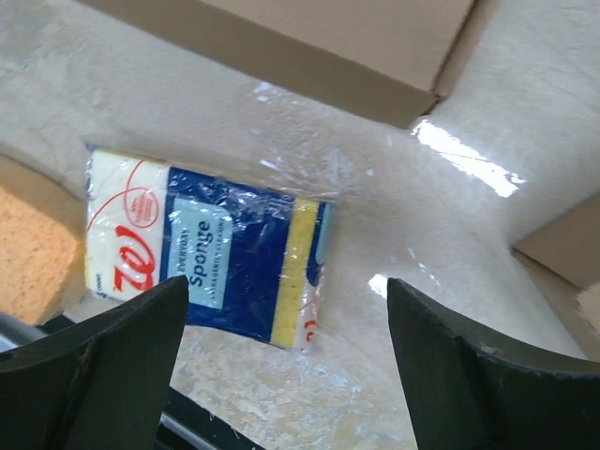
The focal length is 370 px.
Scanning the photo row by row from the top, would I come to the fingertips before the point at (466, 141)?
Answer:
no
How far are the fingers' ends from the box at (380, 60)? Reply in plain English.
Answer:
approx 3.6 inches
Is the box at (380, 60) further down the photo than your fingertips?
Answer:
no
